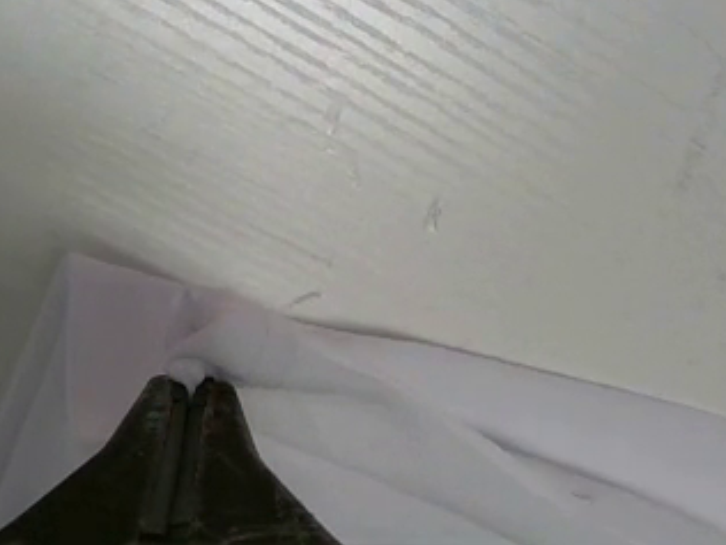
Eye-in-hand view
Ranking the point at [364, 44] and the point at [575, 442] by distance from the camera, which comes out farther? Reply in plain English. Farther: the point at [575, 442]
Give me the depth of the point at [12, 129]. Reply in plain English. That's 17.8 centimeters.
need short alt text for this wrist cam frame A dark gripper pinches a fold of thin white fabric over a pale wood-grain surface.
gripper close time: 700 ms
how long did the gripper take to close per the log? The gripper took 700 ms to close.
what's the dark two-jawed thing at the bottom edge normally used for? gripping and holding objects
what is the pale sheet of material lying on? a whitish wood-grain surface
